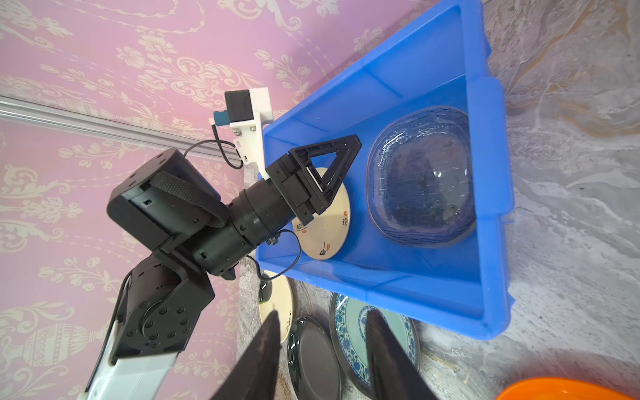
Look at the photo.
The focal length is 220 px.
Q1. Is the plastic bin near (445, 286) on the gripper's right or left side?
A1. That's right.

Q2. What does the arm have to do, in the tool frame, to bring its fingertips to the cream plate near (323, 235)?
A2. It's 4 mm to the right, 153 mm down and 272 mm forward in the gripper's frame.

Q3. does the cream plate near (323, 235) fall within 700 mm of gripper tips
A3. Yes.

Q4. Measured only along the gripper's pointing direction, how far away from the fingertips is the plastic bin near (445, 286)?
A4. 102 mm in the pointing direction.

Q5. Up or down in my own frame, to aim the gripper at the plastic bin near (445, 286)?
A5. Move down.

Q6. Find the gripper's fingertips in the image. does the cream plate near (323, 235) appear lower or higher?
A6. In the image, the cream plate near (323, 235) appears higher than the gripper's fingertips.

